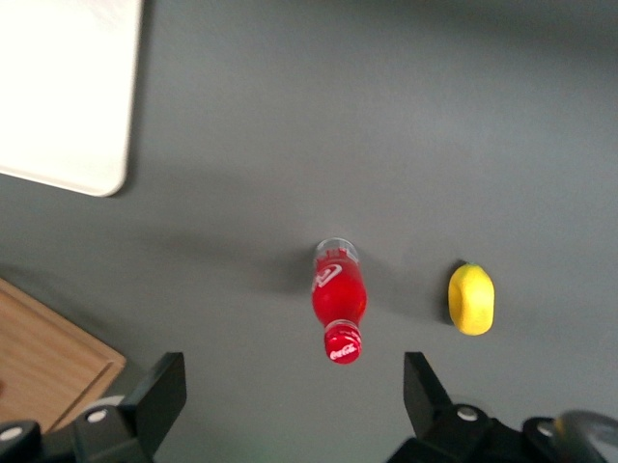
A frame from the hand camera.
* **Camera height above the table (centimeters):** 41.9
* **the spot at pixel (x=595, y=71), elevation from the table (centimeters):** 0.0
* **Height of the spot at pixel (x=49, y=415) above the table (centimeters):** 12.0
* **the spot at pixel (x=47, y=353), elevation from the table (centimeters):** 5.8
